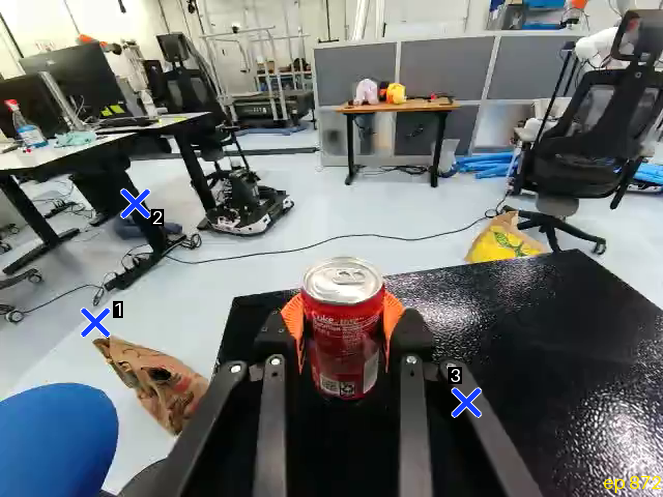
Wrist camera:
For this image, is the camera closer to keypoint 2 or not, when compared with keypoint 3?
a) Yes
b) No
b
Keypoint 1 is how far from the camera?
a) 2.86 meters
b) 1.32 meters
b
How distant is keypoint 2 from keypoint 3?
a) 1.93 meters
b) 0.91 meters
a
